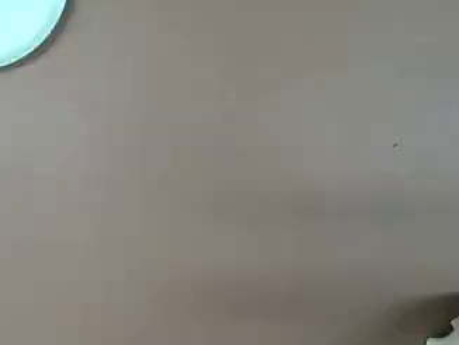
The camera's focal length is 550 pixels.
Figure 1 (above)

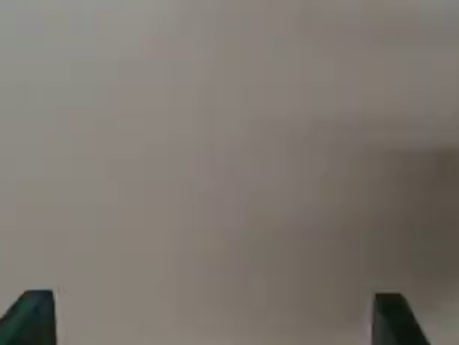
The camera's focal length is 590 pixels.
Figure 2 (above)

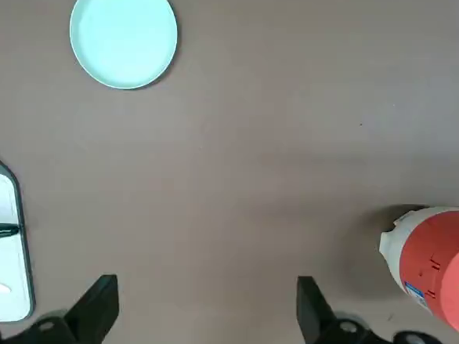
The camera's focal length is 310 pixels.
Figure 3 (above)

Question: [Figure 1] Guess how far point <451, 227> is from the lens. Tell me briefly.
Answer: The camera's distance to point <451, 227> comes out to 61.4 cm.

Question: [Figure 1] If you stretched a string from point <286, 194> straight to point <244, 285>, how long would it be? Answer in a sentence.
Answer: The vector from point <286, 194> to point <244, 285> has a length of 10.7 cm.

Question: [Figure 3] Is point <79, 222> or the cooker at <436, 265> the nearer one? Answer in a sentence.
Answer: Between point <79, 222> and the cooker at <436, 265>, the one more in the foreground is the cooker at <436, 265>.

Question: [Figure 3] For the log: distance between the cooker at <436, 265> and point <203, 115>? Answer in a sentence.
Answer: A string stretched from the cooker at <436, 265> to point <203, 115> would measure 44.2 cm.

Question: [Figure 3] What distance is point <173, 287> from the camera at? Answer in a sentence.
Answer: The estimated depth of point <173, 287> from the camera is 60.6 cm.

